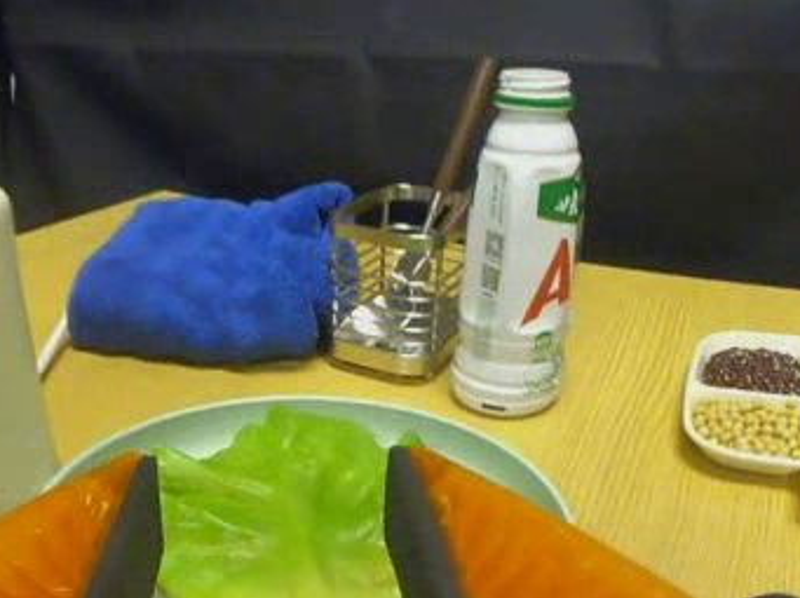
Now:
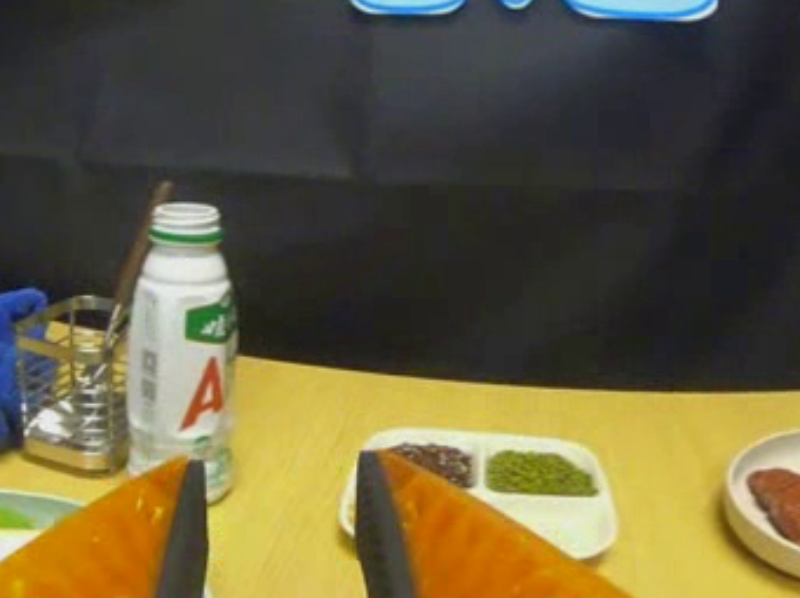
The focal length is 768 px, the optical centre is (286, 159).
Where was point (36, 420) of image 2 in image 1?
[349, 320]
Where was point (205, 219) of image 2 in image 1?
[554, 83]
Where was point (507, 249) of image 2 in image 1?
out of view
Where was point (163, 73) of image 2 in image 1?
out of view
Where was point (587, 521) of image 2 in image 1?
out of view
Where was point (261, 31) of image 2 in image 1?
out of view
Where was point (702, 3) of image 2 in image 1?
out of view
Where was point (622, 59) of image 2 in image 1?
out of view
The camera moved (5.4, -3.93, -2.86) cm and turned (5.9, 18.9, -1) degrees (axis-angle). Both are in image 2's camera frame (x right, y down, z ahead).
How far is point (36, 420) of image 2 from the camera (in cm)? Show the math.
In image 1: (349, 320)
Lens distortion: too large to triangulate
Depth ~ 46.5 cm
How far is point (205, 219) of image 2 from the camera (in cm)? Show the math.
In image 1: (554, 83)
Lens distortion: too large to triangulate
Depth ~ 42.1 cm
